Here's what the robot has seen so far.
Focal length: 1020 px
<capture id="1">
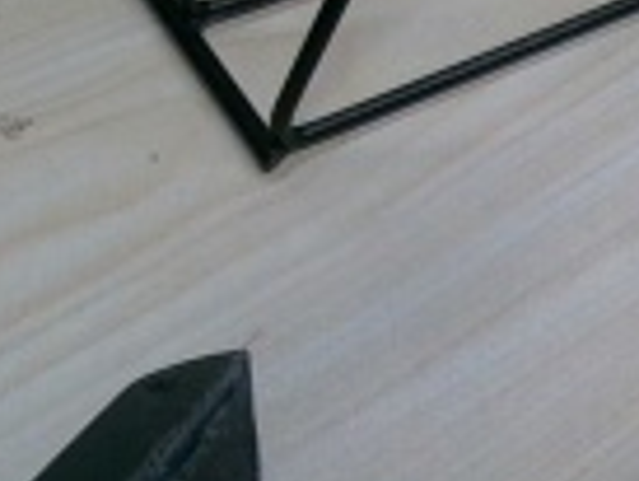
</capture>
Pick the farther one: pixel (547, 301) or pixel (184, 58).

pixel (184, 58)

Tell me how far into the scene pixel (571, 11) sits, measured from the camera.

20.1 cm

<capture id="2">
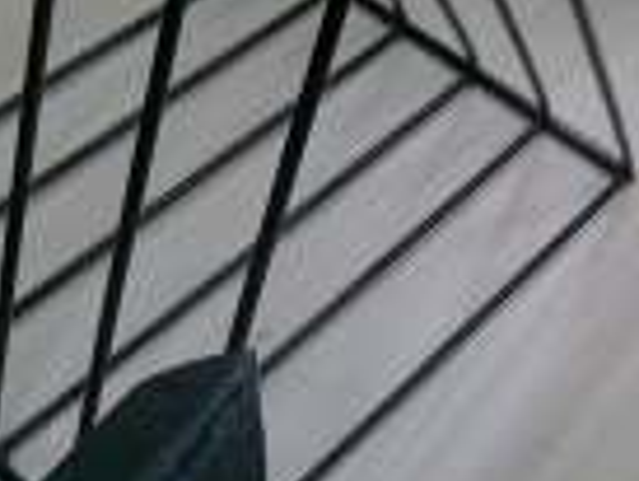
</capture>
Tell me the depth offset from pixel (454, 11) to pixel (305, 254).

-5.9 cm

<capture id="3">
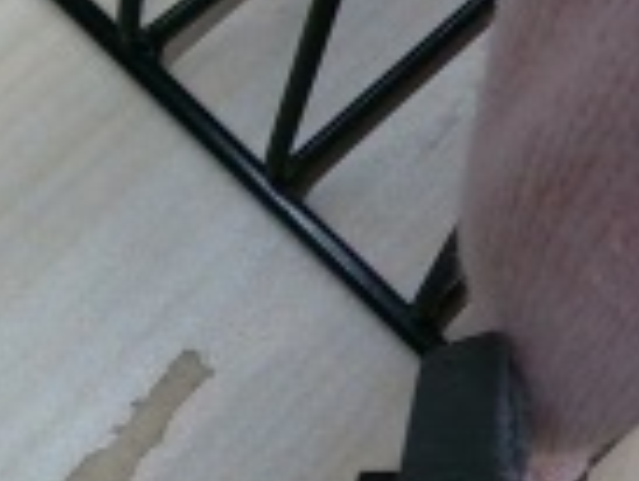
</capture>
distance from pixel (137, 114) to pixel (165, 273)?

2.7 cm

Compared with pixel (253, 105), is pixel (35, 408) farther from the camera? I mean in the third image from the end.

nope

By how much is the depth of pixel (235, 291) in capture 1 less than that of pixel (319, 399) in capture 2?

11.3 cm

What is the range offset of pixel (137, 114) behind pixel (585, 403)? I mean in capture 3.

9.1 cm

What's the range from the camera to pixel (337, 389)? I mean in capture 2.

27.9 cm

